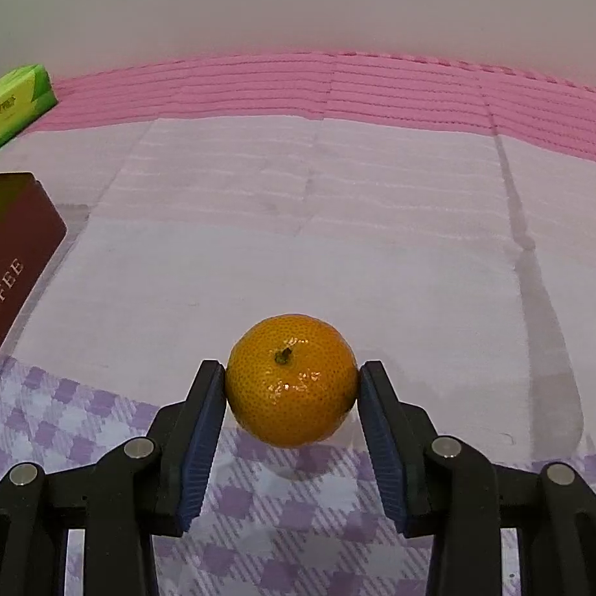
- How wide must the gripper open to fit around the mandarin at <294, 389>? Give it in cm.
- approx. 3.8 cm
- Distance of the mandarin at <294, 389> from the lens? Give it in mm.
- approx. 100 mm
